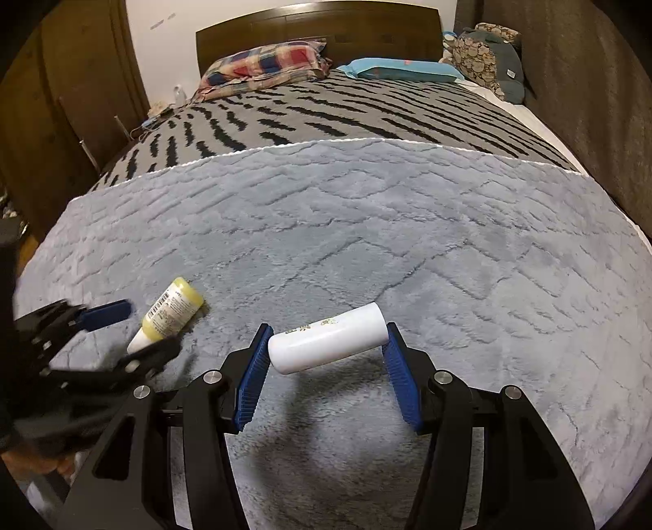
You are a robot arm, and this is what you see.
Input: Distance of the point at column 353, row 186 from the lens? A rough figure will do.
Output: About 0.27 m.
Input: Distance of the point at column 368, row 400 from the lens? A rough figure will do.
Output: About 0.13 m.
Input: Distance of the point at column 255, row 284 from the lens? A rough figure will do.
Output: About 0.20 m.
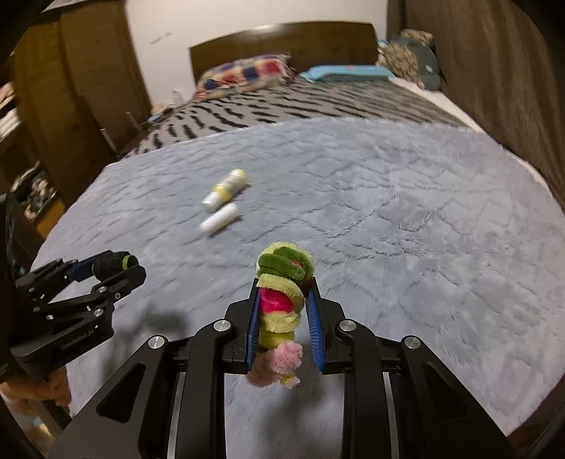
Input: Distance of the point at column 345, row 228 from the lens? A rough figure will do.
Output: About 0.25 m.
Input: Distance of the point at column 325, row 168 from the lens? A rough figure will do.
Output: About 0.35 m.
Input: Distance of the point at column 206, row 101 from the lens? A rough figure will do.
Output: About 1.18 m.
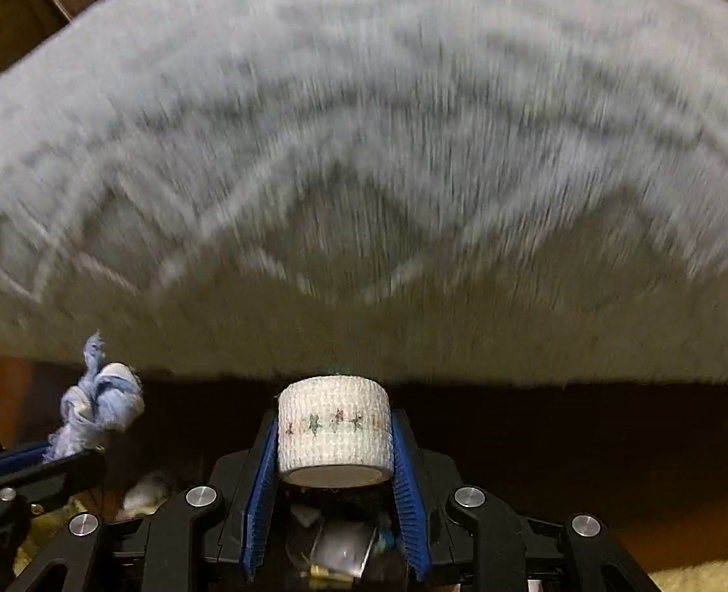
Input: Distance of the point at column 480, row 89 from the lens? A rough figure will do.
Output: About 0.11 m.
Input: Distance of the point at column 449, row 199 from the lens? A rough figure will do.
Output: About 0.12 m.
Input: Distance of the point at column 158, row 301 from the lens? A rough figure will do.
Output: About 0.16 m.
